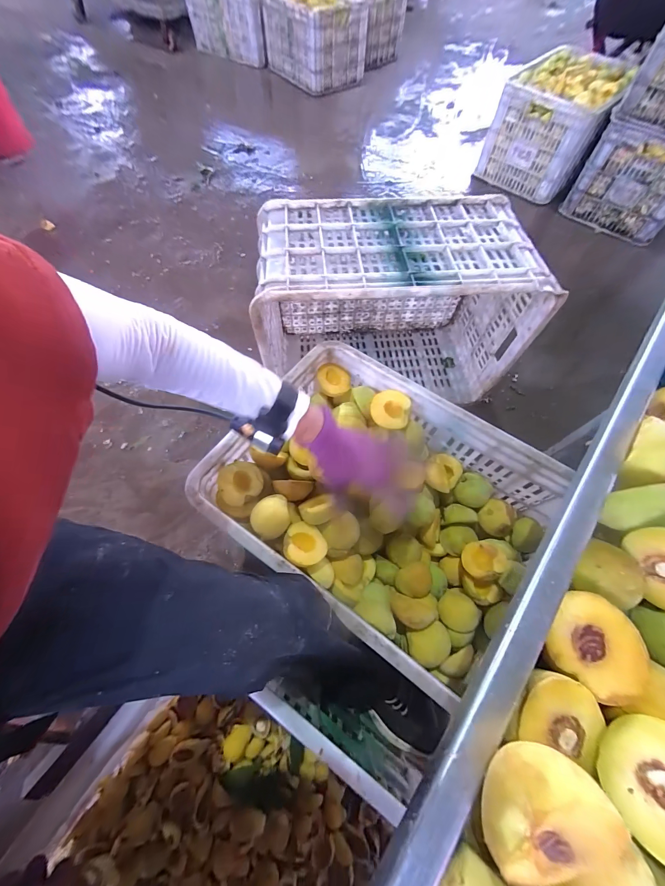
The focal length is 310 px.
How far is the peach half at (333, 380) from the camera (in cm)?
56.0
